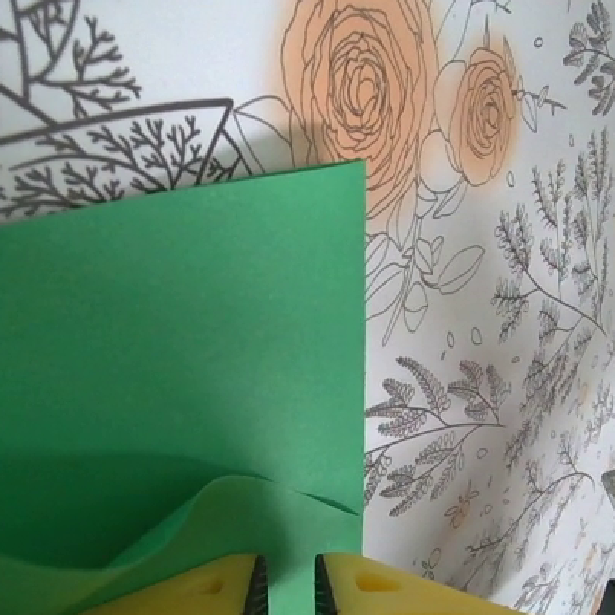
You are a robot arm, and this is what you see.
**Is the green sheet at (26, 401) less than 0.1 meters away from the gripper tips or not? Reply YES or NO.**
YES

